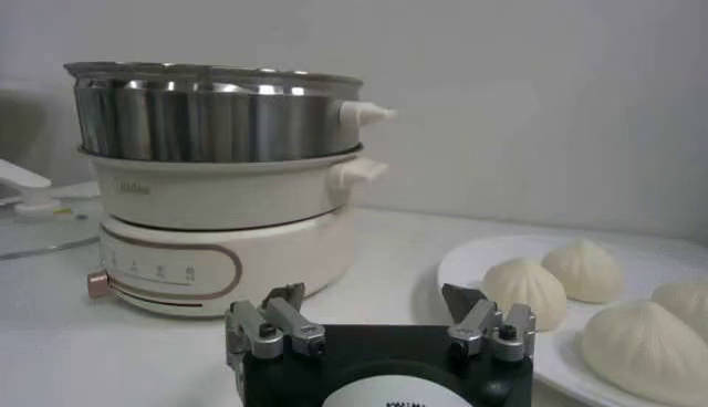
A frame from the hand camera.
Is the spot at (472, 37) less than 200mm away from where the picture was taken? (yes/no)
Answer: no
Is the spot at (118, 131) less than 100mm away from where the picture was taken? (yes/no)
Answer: no
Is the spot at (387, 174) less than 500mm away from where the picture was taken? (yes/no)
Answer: no
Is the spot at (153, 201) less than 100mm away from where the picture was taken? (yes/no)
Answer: no
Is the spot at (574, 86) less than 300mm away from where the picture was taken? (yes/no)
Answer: no
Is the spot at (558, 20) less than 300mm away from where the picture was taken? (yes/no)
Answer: no
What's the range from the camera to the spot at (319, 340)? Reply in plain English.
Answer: The spot at (319, 340) sits 147mm from the camera.
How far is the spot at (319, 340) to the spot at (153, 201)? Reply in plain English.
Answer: From the spot at (319, 340) to the spot at (153, 201) it is 234mm.
